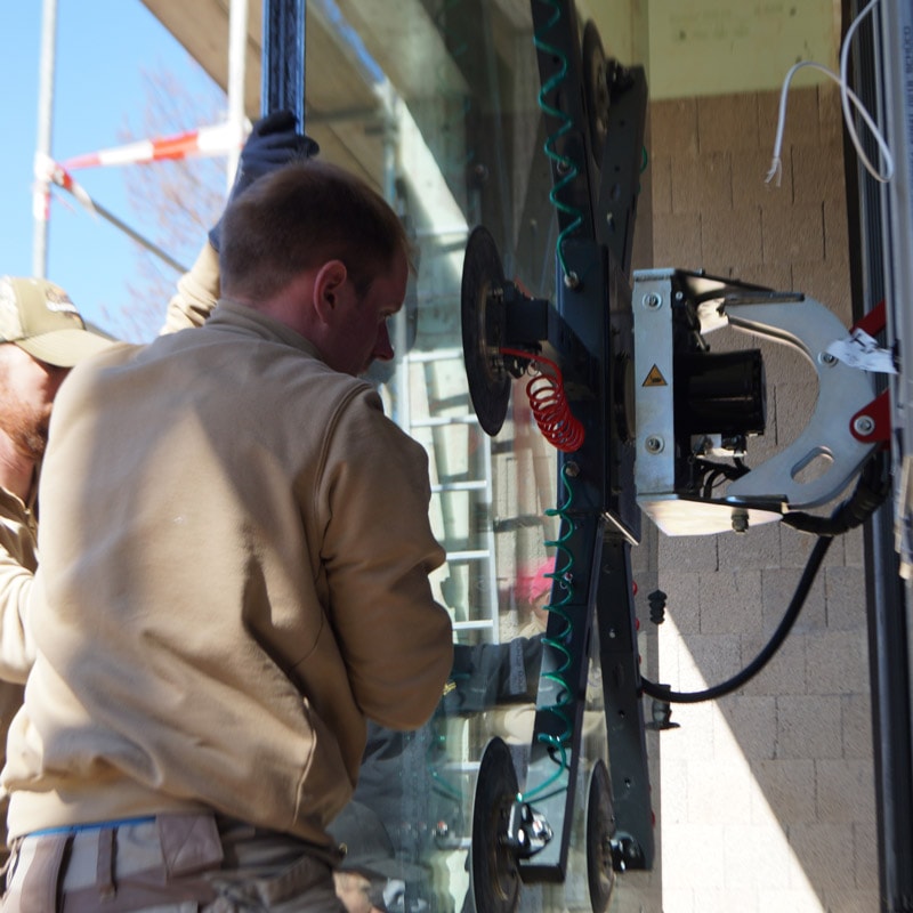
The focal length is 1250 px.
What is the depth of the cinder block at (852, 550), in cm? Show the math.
Edges: (857, 527), (858, 569)
Physical span ~ 17.6 cm
Span in pixels = sqrt((858 - 857)**2 + (569 - 527)**2) = 42 px
Depth = focal length * physical span / span in pixels = 1250 * 17.6 / 42 = 523.8 cm
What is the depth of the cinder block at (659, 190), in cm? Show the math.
Edges: (654, 148), (658, 221)
Physical span ~ 34.0 cm
Span in pixels = sqrt((658 - 654)**2 + (221 - 148)**2) = 73 px
Depth = focal length * physical span / span in pixels = 1250 * 34.0 / 73 = 582.2 cm
